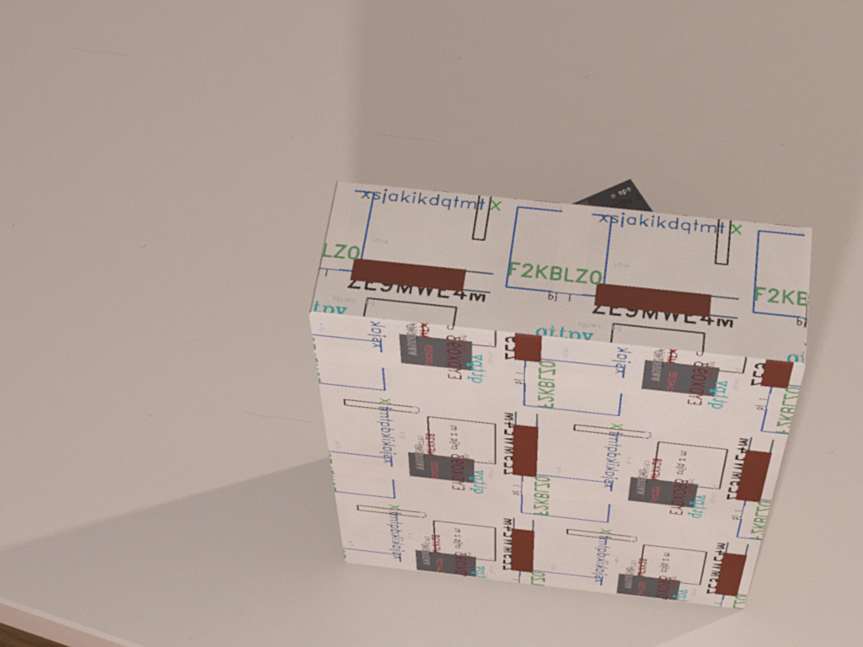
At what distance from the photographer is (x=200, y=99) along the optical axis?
1.050 m

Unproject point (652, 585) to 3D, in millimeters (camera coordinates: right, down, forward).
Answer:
(97, 114, 879)

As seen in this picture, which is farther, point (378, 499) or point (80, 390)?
point (80, 390)

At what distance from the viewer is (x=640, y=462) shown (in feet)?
2.586

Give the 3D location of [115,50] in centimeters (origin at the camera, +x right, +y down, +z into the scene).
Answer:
(-16.8, -14.5, 106.9)

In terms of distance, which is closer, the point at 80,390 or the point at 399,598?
the point at 399,598

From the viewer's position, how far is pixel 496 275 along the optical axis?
0.735 metres

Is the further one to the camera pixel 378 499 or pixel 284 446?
pixel 284 446

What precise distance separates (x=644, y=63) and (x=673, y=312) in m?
0.357

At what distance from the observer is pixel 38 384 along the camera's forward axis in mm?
960

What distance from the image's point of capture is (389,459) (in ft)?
2.674

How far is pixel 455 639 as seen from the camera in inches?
34.80

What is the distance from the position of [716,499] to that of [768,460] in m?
0.040

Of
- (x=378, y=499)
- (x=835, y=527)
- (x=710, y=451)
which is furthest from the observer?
(x=835, y=527)

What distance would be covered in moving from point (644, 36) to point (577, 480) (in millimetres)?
339

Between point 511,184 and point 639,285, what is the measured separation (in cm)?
29.2

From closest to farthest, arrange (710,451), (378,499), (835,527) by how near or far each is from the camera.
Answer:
1. (710,451)
2. (378,499)
3. (835,527)

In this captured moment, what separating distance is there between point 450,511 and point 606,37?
0.329 m

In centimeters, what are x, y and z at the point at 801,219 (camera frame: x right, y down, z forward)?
(18.4, -5.2, 99.9)

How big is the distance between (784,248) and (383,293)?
0.486 ft

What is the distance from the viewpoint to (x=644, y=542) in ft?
2.774

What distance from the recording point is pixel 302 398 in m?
0.952

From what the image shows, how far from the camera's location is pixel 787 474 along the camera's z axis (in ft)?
3.029
